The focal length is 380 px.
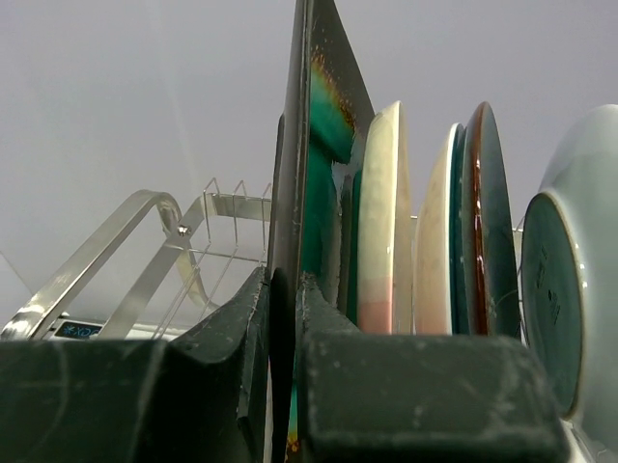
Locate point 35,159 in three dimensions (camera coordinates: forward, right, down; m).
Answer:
(0.511, -0.363, -0.103)

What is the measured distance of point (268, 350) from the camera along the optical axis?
103 mm

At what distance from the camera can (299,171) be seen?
135 millimetres

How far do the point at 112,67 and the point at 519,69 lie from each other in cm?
42.2

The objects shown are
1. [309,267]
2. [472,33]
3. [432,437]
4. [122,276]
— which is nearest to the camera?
[432,437]

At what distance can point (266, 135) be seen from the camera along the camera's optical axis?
44.3 cm

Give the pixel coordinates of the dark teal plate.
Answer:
[491,222]

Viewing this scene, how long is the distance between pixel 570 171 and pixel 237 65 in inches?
12.72

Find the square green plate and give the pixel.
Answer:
(323, 126)

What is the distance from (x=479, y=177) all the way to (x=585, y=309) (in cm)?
7.3

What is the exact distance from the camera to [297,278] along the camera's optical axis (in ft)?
0.413

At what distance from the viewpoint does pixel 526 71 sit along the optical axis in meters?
0.351

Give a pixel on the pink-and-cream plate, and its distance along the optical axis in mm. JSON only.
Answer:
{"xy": [379, 213], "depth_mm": 161}

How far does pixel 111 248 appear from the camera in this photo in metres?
0.283

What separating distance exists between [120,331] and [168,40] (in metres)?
0.294

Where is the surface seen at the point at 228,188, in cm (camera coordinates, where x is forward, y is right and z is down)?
(50.0, -9.7, -6.2)

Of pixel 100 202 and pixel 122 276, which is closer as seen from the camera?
pixel 100 202

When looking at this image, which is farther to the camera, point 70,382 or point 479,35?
point 479,35

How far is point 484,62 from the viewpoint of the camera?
13.86 inches

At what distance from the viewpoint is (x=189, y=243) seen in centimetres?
38.9
